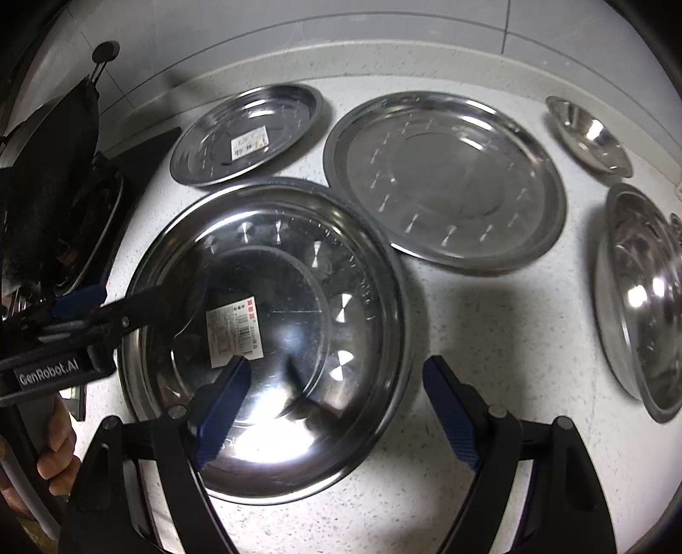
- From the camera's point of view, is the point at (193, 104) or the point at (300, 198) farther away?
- The point at (193, 104).
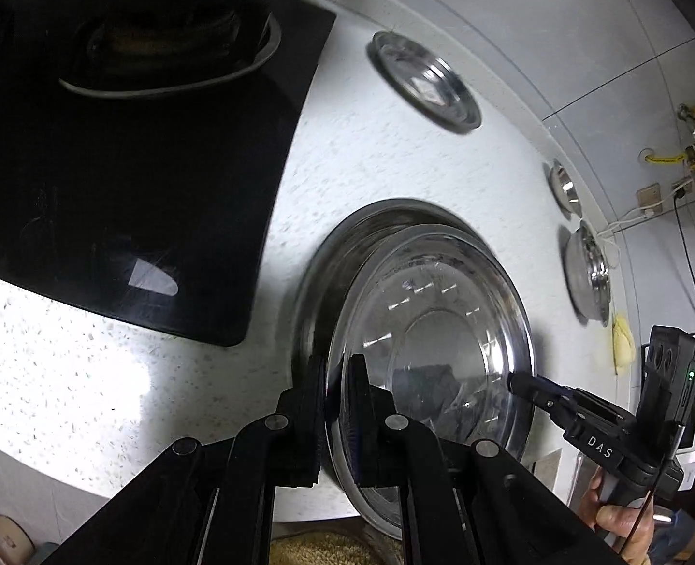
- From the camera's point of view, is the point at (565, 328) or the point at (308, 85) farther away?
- The point at (565, 328).
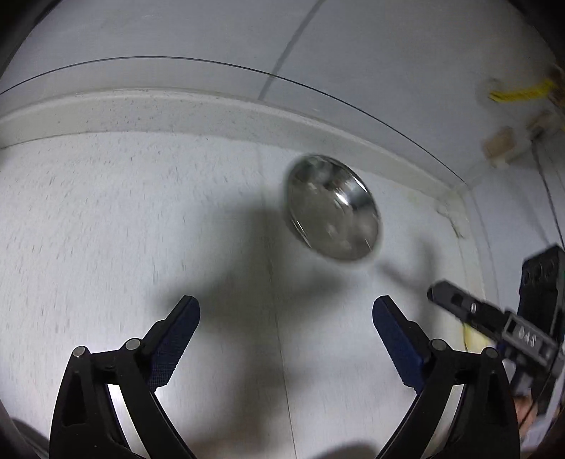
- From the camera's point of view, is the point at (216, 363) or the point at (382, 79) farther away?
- The point at (382, 79).
